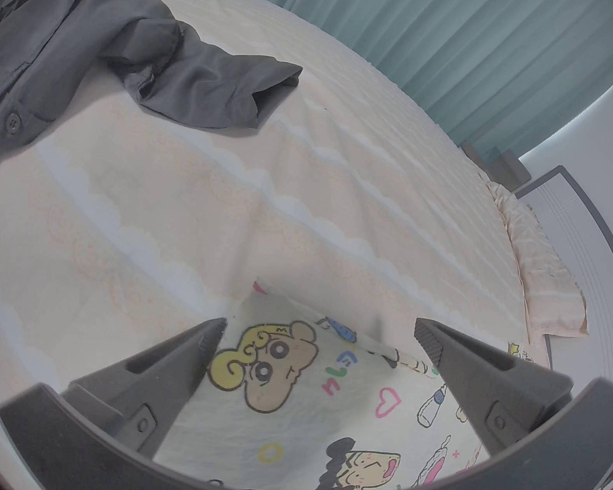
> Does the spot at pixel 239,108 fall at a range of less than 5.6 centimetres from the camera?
no
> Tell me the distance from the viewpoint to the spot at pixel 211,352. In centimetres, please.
Estimated at 7.8 centimetres.
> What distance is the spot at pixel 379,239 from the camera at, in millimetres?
The depth is 161 millimetres.
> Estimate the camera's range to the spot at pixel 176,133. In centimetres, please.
Depth: 11.2 centimetres.
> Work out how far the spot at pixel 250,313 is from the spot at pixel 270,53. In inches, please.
Best guess: 13.3 inches.
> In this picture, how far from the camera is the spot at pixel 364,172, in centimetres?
Its depth is about 19.2 centimetres.
